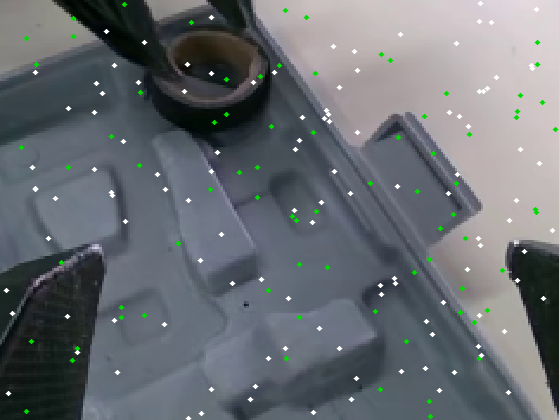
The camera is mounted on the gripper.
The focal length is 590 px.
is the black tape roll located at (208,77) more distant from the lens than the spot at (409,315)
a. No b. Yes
b
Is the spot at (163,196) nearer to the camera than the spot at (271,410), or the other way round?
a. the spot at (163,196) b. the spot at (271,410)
b
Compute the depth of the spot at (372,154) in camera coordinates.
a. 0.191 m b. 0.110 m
a
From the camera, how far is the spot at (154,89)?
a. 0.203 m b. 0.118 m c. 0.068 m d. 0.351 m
a
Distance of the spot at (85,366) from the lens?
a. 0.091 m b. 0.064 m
a
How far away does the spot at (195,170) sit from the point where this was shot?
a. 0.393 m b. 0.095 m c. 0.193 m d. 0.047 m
c
